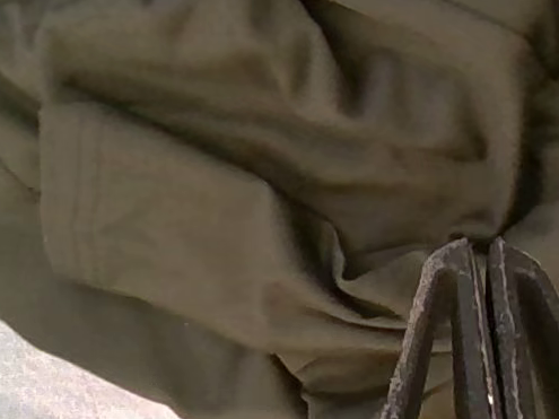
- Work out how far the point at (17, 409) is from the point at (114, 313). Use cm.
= 12.3
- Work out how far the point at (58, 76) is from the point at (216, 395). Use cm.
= 11.5
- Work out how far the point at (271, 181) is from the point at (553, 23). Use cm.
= 9.0
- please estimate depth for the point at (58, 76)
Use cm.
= 23.2
